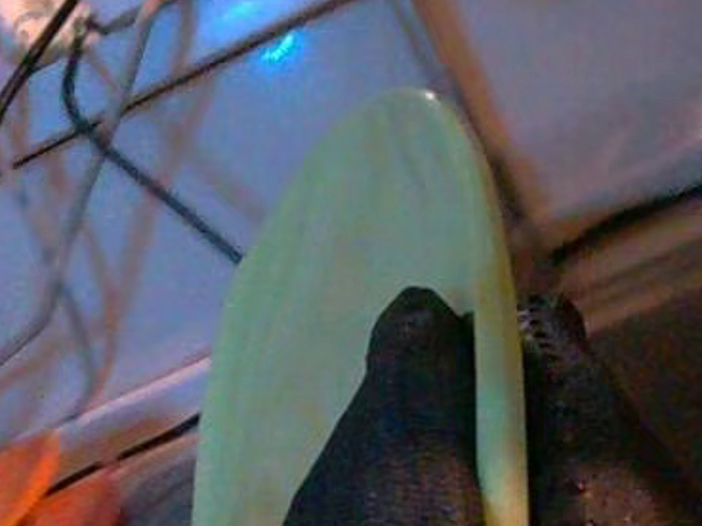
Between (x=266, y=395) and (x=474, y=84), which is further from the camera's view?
(x=474, y=84)

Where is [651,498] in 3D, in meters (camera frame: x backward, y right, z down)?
(-0.059, 0.024, 0.019)

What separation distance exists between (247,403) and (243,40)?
26.2 cm

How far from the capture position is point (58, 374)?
0.514 meters

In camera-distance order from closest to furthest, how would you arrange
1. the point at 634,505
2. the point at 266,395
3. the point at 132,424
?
the point at 634,505 → the point at 266,395 → the point at 132,424

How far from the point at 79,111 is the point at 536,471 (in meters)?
0.426

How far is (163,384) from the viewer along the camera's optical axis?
19.98 inches

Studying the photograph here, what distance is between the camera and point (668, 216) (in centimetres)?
42.3

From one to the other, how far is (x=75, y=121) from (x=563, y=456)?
43.0 centimetres

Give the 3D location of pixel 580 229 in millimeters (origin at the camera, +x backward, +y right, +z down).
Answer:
(-452, 139, -20)

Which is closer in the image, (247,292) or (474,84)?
(247,292)

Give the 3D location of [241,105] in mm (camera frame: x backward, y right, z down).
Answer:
(-454, -63, -91)

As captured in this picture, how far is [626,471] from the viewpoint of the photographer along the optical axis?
0.061m

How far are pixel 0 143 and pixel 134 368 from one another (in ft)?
0.522

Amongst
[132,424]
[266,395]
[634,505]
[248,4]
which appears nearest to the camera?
[634,505]

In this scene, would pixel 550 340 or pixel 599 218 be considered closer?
pixel 550 340

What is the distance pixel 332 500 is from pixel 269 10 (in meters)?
0.394

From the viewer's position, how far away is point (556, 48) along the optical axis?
1.390 ft

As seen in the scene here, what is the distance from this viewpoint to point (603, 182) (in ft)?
1.467

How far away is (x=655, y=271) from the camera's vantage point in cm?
38.6

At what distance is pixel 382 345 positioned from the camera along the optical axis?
0.078m

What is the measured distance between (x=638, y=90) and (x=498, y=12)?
0.303 feet

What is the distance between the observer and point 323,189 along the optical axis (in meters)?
0.186
